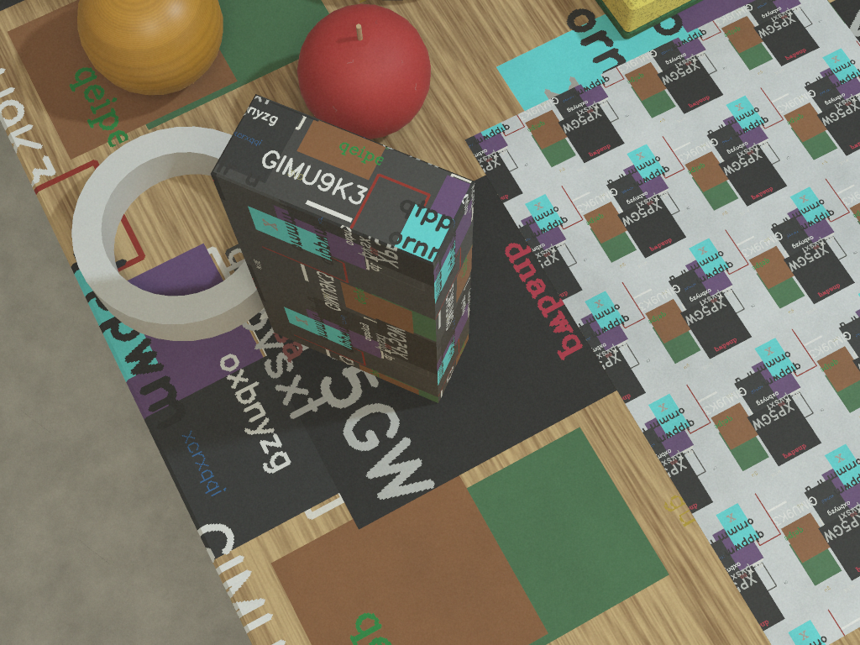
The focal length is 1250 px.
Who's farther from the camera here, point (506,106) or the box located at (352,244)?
Point (506,106)
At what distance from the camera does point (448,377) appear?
23.1 inches
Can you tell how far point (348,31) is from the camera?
23.3 inches
